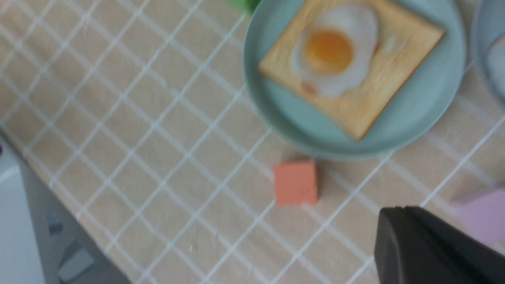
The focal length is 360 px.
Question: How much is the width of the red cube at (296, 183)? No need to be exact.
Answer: 0.04 m

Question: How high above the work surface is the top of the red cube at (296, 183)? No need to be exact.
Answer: 0.03 m

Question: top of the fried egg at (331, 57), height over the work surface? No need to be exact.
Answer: 0.03 m

